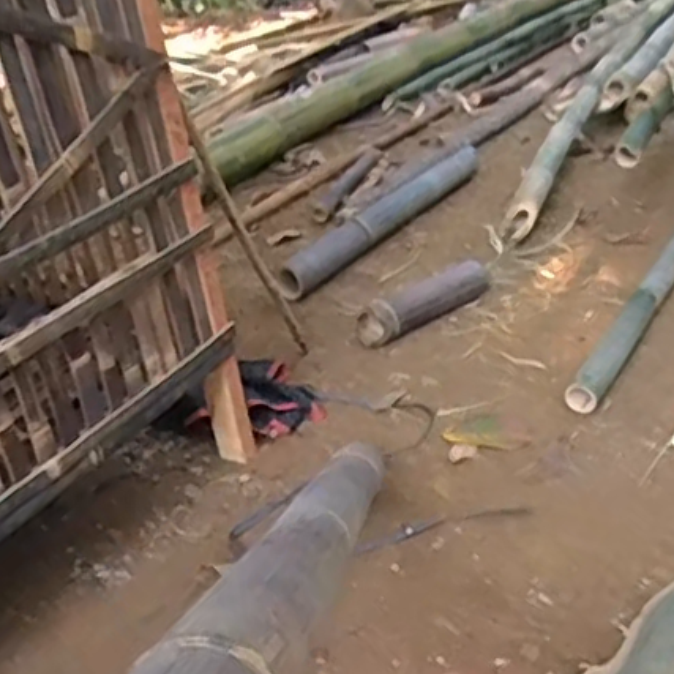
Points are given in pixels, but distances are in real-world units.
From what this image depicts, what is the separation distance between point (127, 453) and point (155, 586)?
1.184 ft

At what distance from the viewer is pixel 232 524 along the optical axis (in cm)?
135.1

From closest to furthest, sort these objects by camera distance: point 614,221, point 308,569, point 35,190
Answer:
1. point 308,569
2. point 35,190
3. point 614,221

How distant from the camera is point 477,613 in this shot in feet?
3.80

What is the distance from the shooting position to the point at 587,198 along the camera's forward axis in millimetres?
2500

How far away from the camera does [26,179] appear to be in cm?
105.3

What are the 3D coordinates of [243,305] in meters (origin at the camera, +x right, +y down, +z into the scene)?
(-0.212, -0.071, 2.131)

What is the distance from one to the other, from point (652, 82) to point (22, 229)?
4.561ft

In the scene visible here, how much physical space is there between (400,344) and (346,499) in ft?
2.73

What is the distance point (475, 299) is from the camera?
1958 mm

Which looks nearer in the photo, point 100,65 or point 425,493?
point 100,65

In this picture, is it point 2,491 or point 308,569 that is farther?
point 2,491

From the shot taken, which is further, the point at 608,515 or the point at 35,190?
the point at 608,515

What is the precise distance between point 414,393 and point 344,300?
17.60 inches

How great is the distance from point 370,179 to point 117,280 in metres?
1.62

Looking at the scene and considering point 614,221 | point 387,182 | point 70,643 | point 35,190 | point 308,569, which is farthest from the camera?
point 387,182

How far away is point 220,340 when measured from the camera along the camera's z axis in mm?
1376

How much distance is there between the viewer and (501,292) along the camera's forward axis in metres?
1.99

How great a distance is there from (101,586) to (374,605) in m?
0.39

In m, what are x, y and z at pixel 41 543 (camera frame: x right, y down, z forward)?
(-0.435, 0.307, 1.370)

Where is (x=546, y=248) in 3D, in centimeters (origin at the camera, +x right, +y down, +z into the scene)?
(50.9, -21.4, 218.2)

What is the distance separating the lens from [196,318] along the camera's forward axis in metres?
1.34

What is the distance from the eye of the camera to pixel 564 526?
129.4 centimetres
